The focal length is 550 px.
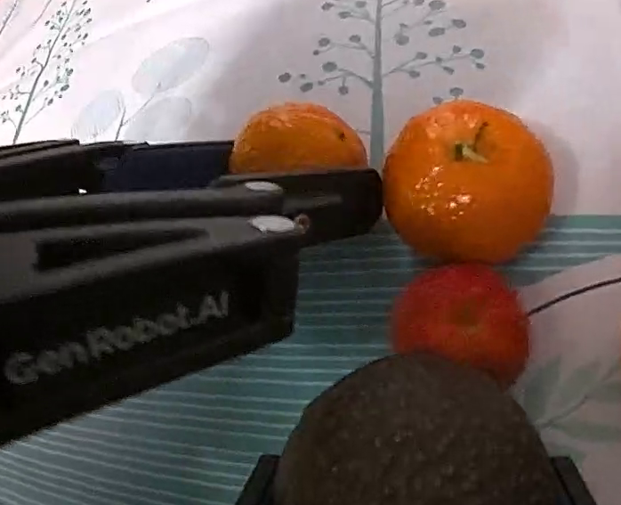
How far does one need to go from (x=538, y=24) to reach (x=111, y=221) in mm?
160

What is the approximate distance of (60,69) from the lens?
296 mm

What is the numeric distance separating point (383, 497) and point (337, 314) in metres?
0.084

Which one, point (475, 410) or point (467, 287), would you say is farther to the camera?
point (467, 287)

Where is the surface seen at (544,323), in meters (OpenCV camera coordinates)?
(0.062, 0.018, 0.135)

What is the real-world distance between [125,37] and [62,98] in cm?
4.8

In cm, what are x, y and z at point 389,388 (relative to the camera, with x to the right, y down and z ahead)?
(1.4, 2.4, 9.3)

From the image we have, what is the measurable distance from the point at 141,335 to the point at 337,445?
4.0cm

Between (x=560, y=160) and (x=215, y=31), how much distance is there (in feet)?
0.554

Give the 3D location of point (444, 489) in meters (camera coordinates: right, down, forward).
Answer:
(0.020, 0.037, 0.077)

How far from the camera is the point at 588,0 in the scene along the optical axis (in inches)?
6.63

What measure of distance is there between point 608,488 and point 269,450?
0.318 feet

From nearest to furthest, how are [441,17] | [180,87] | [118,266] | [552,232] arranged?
[118,266] < [552,232] < [441,17] < [180,87]

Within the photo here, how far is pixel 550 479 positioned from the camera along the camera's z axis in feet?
0.279

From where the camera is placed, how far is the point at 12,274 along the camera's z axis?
0.197 feet

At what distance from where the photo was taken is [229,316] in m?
0.077

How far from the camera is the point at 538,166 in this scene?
125 mm

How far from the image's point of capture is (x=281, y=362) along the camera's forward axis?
16.2 cm

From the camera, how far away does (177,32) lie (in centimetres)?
25.4

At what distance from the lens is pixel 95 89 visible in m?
0.266

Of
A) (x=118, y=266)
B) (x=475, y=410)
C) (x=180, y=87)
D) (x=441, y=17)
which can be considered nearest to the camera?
(x=118, y=266)

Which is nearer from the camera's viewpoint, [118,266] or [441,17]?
[118,266]

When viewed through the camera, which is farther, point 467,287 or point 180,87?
point 180,87
